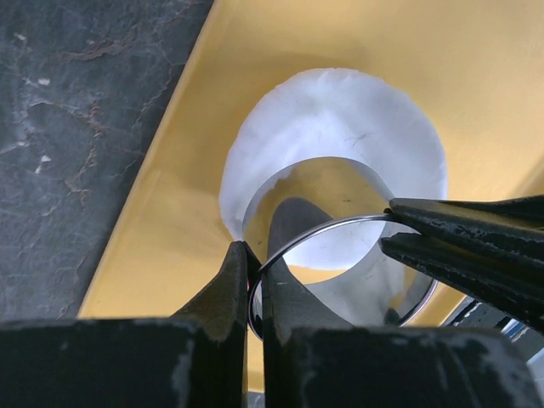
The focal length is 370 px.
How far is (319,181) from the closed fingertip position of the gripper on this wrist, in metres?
0.040

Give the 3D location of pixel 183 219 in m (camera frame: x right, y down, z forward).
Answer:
(-0.044, 0.008, 0.179)

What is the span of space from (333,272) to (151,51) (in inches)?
4.72

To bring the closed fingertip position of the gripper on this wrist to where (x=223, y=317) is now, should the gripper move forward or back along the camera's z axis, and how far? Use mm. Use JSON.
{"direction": "back", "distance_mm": 72}

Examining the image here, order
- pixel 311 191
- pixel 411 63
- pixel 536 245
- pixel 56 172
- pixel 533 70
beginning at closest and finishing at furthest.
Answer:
pixel 536 245, pixel 311 191, pixel 56 172, pixel 411 63, pixel 533 70

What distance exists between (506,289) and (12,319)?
21.0 centimetres

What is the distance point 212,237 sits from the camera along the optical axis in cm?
18.8

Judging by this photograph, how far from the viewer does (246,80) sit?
0.155 metres

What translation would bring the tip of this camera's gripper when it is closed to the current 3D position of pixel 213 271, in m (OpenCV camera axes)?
(-0.025, 0.018, 0.049)

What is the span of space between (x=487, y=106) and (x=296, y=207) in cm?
13.9

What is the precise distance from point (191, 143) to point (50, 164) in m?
0.059

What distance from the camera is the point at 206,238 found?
187 mm

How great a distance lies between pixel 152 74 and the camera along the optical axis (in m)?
0.144

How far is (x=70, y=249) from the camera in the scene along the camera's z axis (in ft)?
0.557

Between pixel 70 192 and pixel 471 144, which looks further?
pixel 471 144

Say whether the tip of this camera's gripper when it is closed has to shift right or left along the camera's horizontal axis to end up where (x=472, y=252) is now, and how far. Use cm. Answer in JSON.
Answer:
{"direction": "right", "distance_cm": 5.5}

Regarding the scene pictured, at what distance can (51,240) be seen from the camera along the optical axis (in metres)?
0.165

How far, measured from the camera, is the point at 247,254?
127 millimetres

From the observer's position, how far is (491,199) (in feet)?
0.752

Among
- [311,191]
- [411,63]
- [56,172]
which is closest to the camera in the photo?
[311,191]

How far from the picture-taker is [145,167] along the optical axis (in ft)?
0.529

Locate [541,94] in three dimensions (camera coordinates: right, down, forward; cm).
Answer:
(14.5, -5.9, 20.1)

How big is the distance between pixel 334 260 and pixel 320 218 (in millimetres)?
53

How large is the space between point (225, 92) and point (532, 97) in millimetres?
167

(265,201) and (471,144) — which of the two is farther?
(471,144)

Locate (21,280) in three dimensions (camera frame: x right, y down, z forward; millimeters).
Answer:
(-120, 37, 171)

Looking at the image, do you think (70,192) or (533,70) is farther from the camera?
(533,70)
